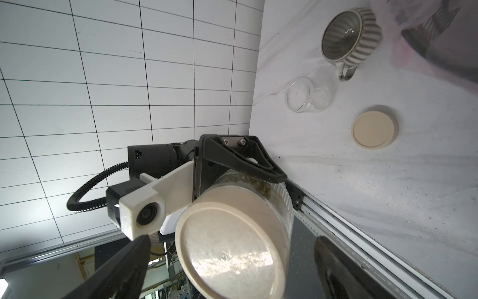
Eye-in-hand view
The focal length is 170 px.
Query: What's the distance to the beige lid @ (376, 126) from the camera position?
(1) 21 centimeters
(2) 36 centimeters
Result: (2)
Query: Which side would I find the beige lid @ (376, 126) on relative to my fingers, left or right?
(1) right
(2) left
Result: (1)
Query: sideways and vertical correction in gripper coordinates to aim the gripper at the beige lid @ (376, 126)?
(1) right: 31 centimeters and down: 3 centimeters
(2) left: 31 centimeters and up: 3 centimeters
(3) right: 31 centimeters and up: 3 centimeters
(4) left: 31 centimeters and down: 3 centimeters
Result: (1)
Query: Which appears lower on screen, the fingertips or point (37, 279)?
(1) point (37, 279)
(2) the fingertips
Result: (1)
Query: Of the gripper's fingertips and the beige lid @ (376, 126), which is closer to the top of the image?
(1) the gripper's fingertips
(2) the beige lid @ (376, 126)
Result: (2)
